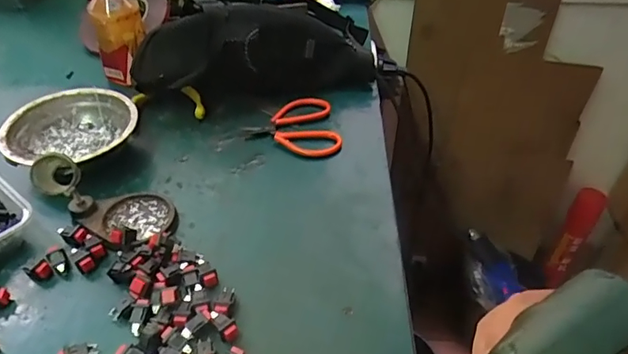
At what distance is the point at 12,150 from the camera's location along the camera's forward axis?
0.452 m

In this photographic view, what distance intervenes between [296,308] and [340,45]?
0.325 metres

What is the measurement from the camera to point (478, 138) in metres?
0.907

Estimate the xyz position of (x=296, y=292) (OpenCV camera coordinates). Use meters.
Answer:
(-0.014, 0.093, 0.377)

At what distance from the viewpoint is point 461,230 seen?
103.8 centimetres

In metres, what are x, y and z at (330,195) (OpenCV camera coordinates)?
(0.016, 0.018, 0.465)

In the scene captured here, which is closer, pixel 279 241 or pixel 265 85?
pixel 279 241

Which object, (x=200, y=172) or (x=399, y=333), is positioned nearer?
(x=399, y=333)

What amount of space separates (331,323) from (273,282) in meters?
0.058

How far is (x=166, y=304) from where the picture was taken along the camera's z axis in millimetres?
355

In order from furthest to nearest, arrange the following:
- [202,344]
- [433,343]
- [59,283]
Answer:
[433,343] → [59,283] → [202,344]

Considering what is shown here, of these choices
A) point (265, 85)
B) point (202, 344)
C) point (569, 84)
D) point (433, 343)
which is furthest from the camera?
point (433, 343)

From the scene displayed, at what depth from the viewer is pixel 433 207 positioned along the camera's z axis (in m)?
1.020

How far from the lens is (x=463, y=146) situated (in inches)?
36.23

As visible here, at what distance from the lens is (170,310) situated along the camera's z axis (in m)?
0.355

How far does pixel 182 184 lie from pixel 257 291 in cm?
15.3

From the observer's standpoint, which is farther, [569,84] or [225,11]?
[569,84]

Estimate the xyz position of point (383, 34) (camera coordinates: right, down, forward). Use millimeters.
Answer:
(118, -239, 792)

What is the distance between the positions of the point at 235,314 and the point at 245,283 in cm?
2.7

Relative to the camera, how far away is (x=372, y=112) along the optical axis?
0.563 meters

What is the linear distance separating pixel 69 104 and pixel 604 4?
71.9 cm

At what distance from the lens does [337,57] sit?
56.6 cm

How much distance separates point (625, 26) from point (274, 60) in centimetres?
54.2
